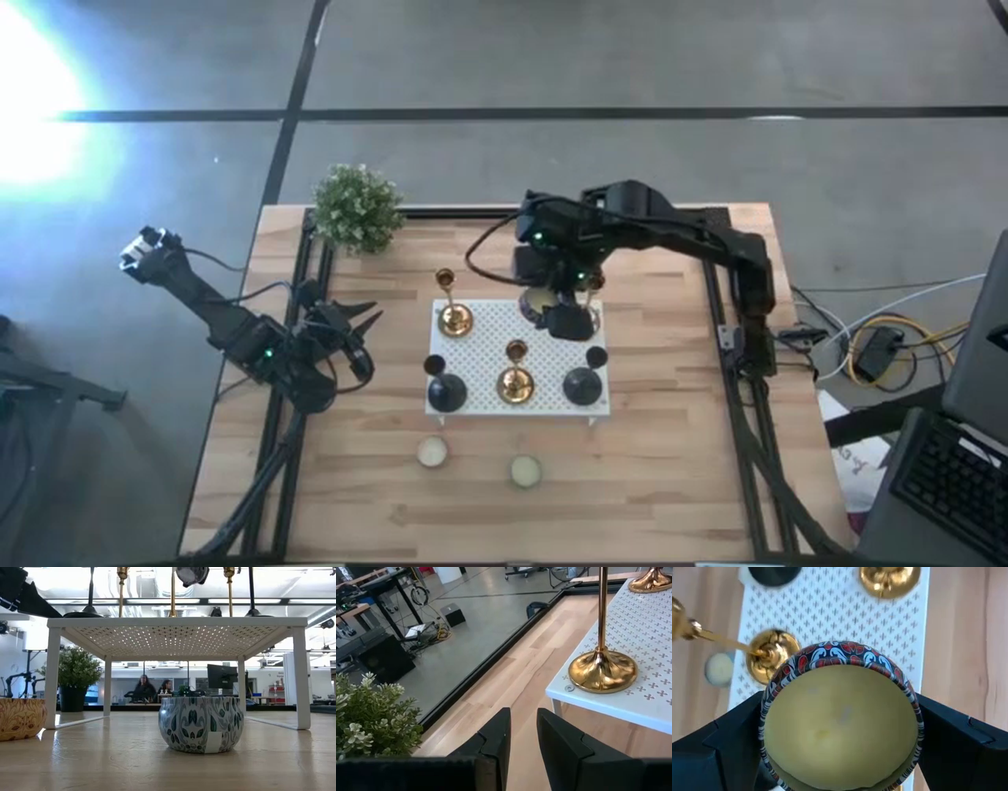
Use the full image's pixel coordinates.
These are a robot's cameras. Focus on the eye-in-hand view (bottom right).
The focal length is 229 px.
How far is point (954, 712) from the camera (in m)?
0.08
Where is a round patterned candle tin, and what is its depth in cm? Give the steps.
Pixel: (839, 722)
Edges: (760, 715), (921, 715)
Span in pixels = 921 - 760 = 161 px
True span ≈ 5.8 cm
Distance = focal length × true span / span in pixels = 229 × 5.8 / 161 = 8.2 cm
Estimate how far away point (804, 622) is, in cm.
26.2
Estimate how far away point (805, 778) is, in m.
0.09
